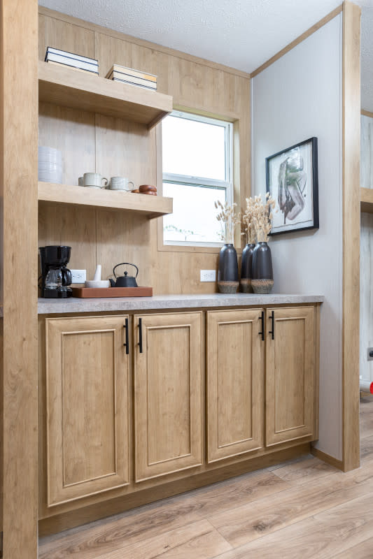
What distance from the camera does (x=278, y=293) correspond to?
8.49 feet

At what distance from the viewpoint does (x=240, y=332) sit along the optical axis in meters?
2.05

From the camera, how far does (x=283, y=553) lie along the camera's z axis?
4.96 ft

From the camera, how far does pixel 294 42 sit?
2.48 metres

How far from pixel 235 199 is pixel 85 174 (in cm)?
127

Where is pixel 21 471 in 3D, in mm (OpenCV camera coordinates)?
(-617, 717, 1404)

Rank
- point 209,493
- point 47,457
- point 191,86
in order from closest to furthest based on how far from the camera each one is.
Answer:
1. point 47,457
2. point 209,493
3. point 191,86

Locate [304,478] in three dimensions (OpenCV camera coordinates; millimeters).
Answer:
(659, 1113, 2096)

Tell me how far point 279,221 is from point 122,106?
1272 millimetres

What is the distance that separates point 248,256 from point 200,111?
3.64 feet

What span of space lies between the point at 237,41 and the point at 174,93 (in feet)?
1.75

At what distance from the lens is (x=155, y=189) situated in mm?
2203

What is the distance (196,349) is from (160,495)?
77 cm

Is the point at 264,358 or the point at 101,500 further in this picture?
the point at 264,358

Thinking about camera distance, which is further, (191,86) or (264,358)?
(191,86)

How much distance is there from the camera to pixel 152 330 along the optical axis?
180cm

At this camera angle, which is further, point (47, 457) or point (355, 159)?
point (355, 159)

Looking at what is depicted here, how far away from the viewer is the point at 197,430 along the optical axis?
1924 millimetres

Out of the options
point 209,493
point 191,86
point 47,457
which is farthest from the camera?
point 191,86

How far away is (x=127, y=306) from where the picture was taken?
171 centimetres

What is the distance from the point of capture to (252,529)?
1.66 meters

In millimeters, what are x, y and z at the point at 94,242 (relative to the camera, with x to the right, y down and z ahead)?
(-553, -226, 2270)

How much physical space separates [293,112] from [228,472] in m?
2.30
